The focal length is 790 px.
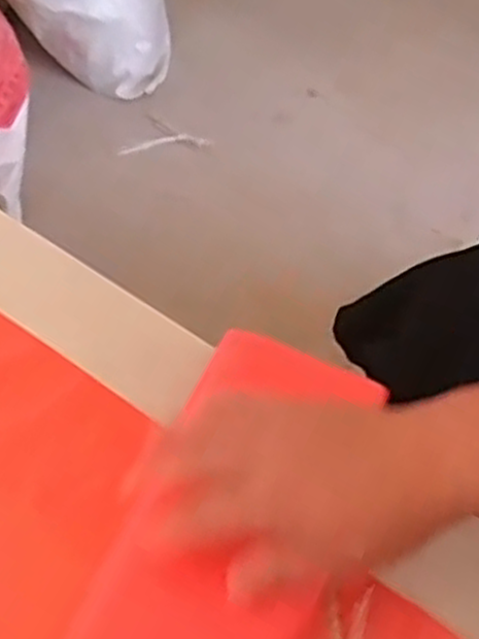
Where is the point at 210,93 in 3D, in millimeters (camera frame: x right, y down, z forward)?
(-47, -373, 1278)

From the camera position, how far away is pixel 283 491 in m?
0.418

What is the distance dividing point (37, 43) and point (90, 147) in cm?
19.0

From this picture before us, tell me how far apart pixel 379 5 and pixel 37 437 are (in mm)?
1144

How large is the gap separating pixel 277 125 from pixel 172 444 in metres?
0.907

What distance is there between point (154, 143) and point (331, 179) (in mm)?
285

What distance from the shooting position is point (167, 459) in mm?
456

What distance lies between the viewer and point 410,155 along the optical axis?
1.232 meters

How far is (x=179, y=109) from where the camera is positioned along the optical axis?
1267mm

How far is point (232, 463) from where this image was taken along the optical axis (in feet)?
1.410

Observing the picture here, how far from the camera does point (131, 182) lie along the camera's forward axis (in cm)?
124.5

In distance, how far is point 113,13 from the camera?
1.164 metres

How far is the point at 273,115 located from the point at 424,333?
72.7 centimetres

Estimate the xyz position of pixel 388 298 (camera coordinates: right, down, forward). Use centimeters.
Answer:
(12.3, -1.8, 64.7)

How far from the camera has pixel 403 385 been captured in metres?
0.668

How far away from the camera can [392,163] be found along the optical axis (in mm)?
1239

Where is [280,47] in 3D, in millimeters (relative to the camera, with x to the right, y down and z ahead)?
(71, -465, 1311)

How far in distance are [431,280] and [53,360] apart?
0.288 meters
